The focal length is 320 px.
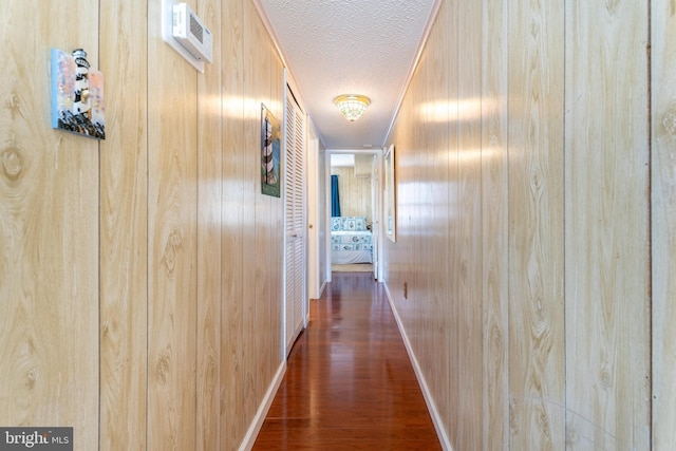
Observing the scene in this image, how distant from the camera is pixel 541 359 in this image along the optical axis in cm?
79

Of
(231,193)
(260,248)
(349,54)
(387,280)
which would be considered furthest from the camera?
(387,280)

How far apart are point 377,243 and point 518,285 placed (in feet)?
15.3

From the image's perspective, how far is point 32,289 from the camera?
0.54m

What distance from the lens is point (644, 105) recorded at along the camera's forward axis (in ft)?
1.68

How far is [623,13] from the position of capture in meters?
0.55

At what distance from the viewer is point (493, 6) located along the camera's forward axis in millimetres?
1035

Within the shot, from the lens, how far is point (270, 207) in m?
2.06

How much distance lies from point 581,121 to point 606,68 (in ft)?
0.33

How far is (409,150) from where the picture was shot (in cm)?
271

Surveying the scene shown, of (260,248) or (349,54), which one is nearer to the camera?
(260,248)

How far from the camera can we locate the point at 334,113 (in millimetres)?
3521

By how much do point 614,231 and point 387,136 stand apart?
13.6 ft

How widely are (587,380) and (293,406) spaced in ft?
5.72

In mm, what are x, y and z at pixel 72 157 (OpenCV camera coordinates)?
(-503, -128, 600)

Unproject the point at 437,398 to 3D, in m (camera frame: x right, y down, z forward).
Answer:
(0.55, 0.95, 1.73)

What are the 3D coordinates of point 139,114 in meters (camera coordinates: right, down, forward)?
(-0.49, -0.28, 0.79)

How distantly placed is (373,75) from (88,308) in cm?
249

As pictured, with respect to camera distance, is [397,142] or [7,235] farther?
[397,142]

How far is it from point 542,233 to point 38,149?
3.45 feet

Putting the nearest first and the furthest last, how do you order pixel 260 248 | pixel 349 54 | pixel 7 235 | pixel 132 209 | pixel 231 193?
1. pixel 7 235
2. pixel 132 209
3. pixel 231 193
4. pixel 260 248
5. pixel 349 54

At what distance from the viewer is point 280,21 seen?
73.8 inches

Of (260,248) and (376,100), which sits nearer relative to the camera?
(260,248)
